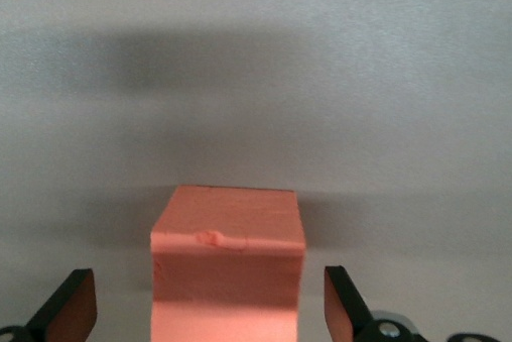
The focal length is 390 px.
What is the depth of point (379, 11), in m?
0.184
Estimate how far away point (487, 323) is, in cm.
21.1
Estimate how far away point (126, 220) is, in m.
0.219
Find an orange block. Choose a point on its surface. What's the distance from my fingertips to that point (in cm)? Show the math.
Where the fingertips would meet: pixel (210, 275), depth ≈ 16.4 cm
Orange block: pixel (228, 245), depth ≈ 15.7 cm
Ahead = object depth - fingertip depth = 15.7 - 16.4 = -0.7 cm
Right of the fingertips ≈ 0.8 cm
Down from the fingertips ≈ -1.5 cm
Straight-line distance = √(ahead² + right² + down²) = √((-0.7)² + 0.8² + (-1.5)²) = 1.8 cm
